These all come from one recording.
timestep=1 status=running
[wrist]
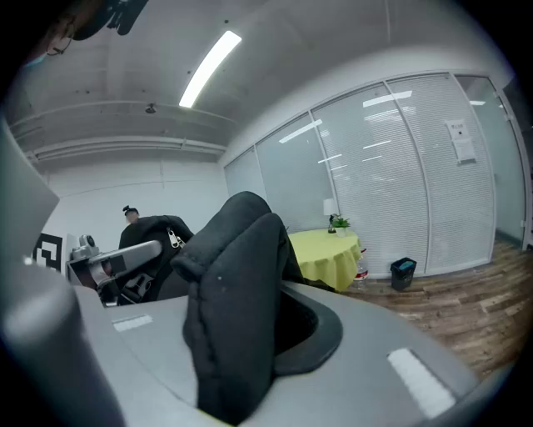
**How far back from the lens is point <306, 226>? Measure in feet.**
That's 6.1 feet.

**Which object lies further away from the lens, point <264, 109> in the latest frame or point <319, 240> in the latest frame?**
I'd go with point <264, 109> in the latest frame.

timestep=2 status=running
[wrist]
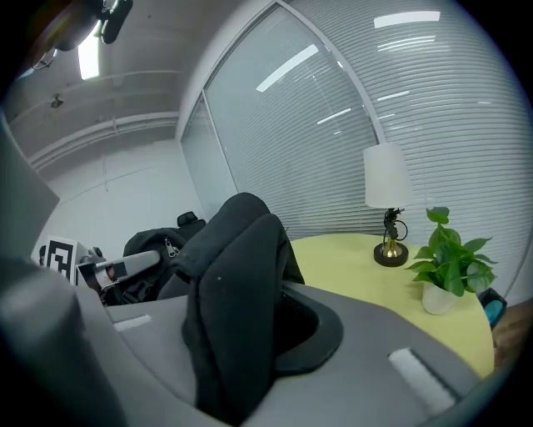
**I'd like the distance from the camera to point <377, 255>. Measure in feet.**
Looks like 1.2 feet.

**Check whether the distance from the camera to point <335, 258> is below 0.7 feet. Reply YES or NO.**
NO

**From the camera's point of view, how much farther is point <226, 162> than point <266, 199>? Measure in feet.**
Looks like 0.5 feet.

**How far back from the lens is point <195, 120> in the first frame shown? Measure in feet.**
Point <195, 120> in the first frame shown sits about 7.0 feet away.

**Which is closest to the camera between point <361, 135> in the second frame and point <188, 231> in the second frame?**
It's point <361, 135> in the second frame.

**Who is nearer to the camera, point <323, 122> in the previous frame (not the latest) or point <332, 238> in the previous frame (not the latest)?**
Point <332, 238> in the previous frame (not the latest) is nearer.

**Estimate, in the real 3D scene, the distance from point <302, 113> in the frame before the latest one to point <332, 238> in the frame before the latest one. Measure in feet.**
Roughly 6.0 feet.

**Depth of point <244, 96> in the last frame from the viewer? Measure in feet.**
I'd estimate 2.5 feet.

